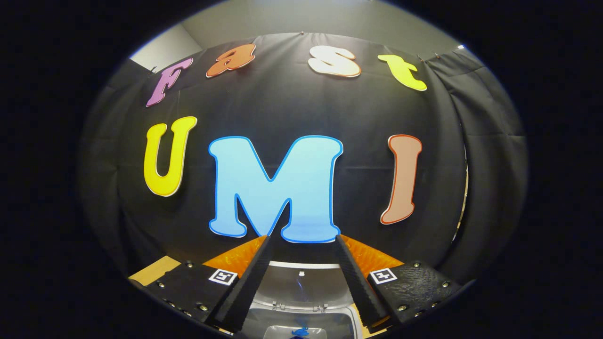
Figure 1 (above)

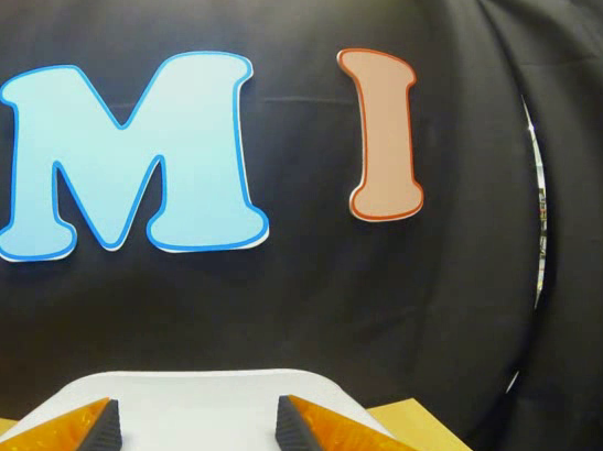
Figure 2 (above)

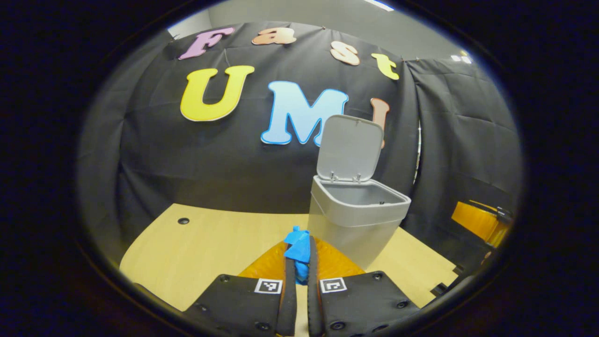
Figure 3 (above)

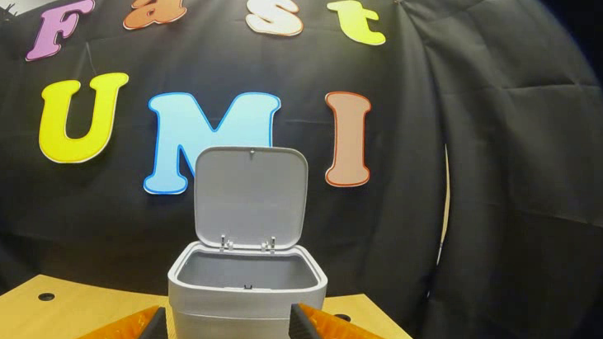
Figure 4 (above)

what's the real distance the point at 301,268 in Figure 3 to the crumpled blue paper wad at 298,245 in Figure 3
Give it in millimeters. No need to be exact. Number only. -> 26
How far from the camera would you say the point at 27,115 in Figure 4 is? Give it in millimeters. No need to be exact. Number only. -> 461
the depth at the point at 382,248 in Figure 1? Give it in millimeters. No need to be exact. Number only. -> 360
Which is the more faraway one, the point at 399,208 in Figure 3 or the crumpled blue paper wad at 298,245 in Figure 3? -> point at 399,208 in Figure 3
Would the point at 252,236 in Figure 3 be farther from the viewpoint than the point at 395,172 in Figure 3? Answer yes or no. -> No.
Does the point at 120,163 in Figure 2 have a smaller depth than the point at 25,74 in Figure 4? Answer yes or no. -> Yes.
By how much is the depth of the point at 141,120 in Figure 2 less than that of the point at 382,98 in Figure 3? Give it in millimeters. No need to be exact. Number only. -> 364
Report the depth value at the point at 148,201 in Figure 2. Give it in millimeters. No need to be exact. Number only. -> 376
